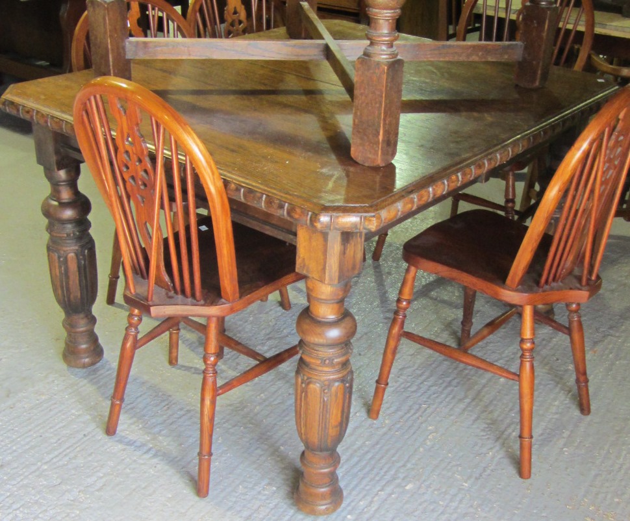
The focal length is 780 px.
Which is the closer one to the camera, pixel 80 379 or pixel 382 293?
pixel 80 379

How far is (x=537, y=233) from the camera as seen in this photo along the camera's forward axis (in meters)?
1.62

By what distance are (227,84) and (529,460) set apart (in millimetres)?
1181

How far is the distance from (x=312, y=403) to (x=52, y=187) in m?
0.86

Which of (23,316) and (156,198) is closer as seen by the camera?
(156,198)

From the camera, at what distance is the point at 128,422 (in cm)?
200

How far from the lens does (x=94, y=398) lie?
2.08 m

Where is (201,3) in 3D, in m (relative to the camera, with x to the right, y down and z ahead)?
(-0.38, -0.86, 2.60)

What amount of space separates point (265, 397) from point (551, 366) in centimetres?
84

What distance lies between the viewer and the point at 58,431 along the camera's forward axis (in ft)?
6.44

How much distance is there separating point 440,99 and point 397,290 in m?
0.88

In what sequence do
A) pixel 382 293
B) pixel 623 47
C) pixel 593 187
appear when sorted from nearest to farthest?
pixel 593 187 → pixel 382 293 → pixel 623 47

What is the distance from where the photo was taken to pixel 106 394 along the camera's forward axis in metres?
2.10

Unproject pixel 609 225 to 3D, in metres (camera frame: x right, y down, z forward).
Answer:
(0.66, -0.08, 1.76)

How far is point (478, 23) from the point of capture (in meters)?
4.91

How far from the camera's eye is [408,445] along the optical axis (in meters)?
1.95

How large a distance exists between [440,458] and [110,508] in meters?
0.79

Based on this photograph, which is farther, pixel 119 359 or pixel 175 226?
pixel 175 226

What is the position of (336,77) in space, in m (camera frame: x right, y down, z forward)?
(0.06, -0.48, 2.07)

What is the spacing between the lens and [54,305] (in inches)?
97.7

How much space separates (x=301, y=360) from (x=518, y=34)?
1354 millimetres

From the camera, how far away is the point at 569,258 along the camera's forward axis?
1.76 metres

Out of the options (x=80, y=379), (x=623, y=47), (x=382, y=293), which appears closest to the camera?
(x=80, y=379)
